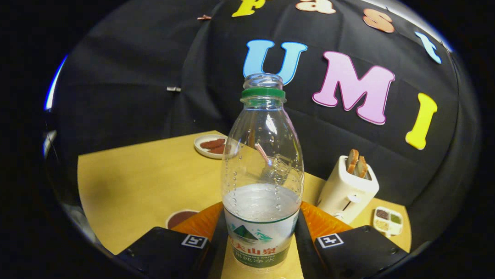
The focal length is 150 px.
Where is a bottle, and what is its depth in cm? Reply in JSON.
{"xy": [262, 176], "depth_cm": 9.0}
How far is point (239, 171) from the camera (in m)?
0.092
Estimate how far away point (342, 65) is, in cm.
53.3
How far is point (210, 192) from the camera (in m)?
0.385
